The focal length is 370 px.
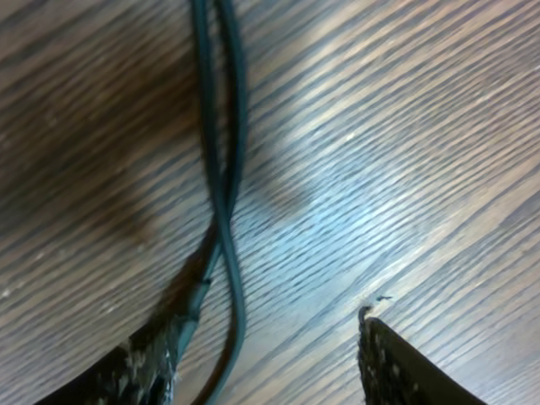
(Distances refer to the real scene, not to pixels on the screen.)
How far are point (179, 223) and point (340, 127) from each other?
0.055 metres

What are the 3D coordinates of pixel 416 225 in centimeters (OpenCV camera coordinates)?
(5.2, 0.8, 12.8)

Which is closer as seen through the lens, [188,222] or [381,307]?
[188,222]

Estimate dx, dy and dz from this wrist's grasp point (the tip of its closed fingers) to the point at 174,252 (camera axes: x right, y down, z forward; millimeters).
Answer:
(-29, -18, 18)

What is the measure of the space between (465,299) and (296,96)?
114 mm

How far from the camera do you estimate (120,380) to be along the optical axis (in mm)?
62

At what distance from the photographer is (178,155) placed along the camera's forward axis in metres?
0.100

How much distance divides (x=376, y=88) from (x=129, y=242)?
8.4 cm

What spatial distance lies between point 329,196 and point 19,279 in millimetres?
96

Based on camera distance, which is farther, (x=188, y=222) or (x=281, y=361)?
(x=281, y=361)

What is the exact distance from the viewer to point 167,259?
0.114 meters

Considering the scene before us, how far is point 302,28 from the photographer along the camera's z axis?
0.302 ft

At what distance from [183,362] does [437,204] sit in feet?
0.354

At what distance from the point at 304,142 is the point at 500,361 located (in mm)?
158

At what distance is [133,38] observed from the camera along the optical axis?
8.6cm

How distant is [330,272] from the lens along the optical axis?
5.12 inches

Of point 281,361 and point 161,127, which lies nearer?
point 161,127

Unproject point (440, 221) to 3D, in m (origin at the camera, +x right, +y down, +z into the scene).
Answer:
(0.061, 0.007, 0.130)

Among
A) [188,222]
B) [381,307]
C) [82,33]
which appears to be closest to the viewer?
[82,33]

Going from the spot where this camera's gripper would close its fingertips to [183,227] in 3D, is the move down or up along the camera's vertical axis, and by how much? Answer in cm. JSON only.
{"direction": "up", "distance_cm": 2.6}

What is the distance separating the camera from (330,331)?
144mm

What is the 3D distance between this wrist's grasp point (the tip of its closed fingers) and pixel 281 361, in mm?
59

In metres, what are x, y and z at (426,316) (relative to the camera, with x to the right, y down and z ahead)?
(0.066, 0.048, 0.151)

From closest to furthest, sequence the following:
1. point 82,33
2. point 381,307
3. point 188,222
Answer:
point 82,33 < point 188,222 < point 381,307

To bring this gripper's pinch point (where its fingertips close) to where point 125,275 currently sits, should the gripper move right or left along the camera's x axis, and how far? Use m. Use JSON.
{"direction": "left", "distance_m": 0.045}

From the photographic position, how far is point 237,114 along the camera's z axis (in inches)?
3.87

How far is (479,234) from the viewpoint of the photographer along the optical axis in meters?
0.136
